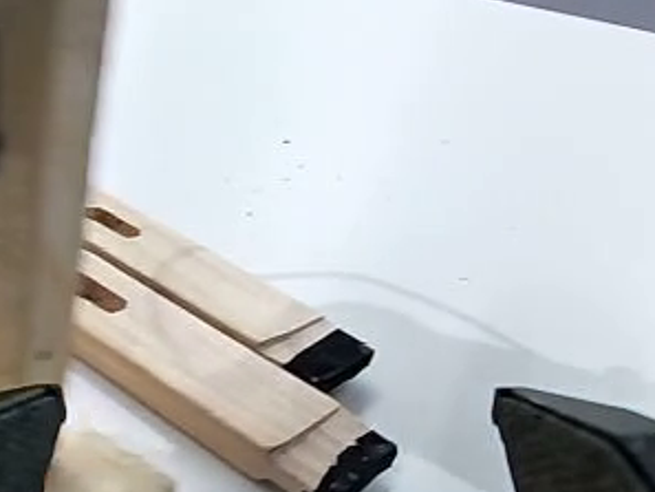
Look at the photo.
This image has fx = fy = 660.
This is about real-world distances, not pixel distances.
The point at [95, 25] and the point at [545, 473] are 11.0 cm apart.
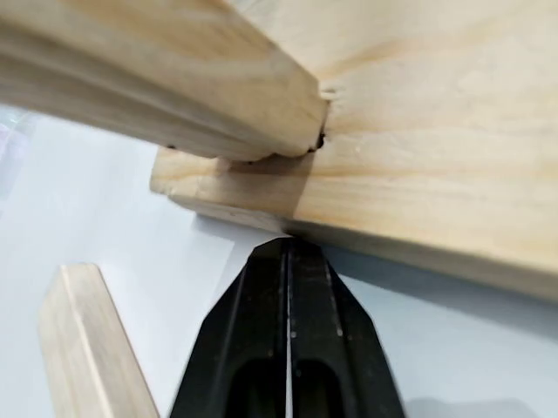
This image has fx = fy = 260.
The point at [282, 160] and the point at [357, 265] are 3.7 cm apart.
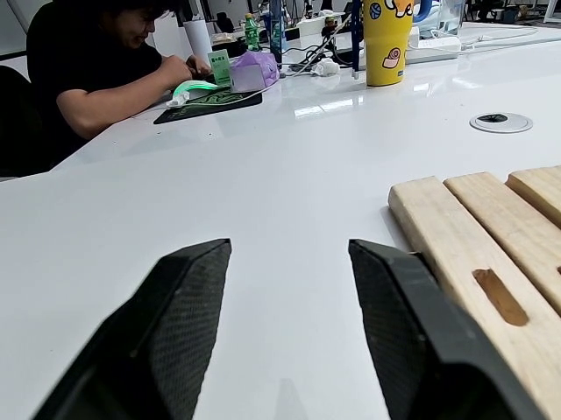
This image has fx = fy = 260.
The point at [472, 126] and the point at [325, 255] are 25.2 cm apart.
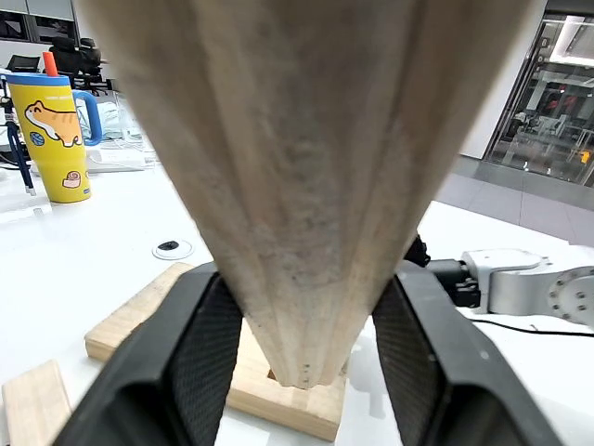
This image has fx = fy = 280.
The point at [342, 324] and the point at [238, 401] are 19.1 cm apart.
